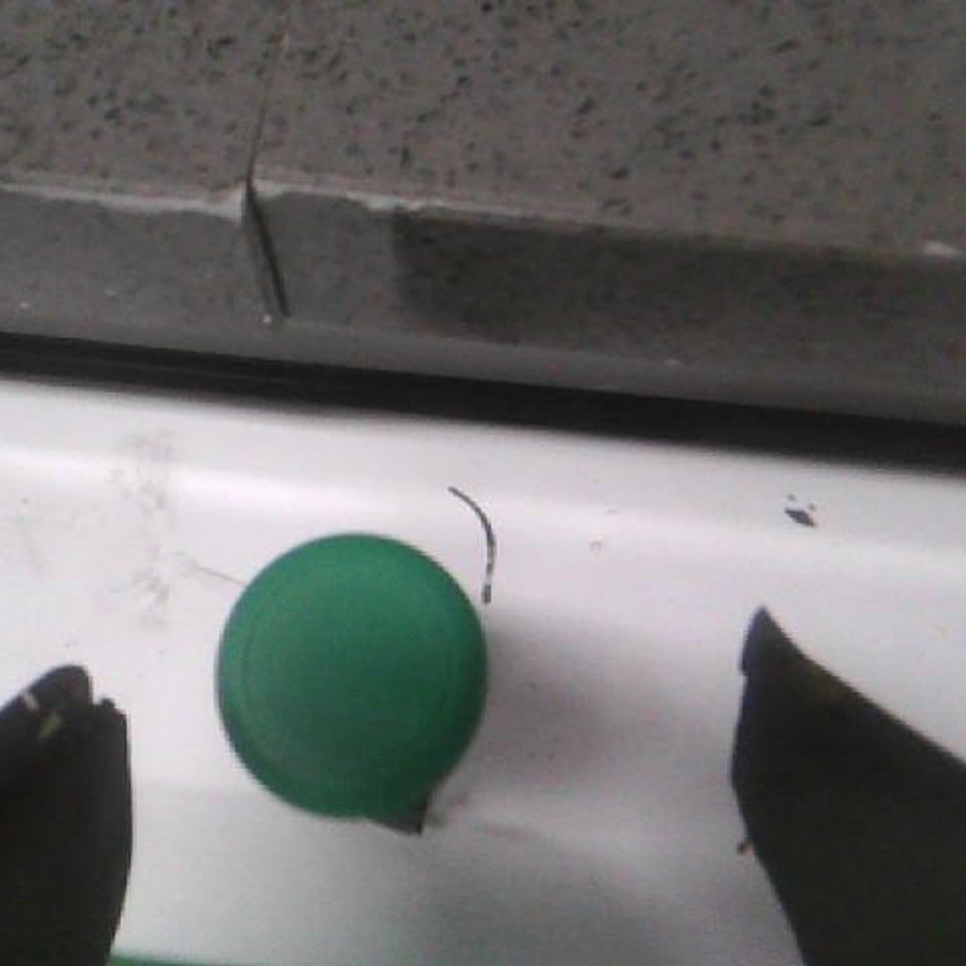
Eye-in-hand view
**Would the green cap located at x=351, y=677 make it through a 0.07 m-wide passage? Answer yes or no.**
yes

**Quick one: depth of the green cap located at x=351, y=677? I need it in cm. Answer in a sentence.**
From the viewpoint of this photo, the green cap located at x=351, y=677 is 13.7 cm away.

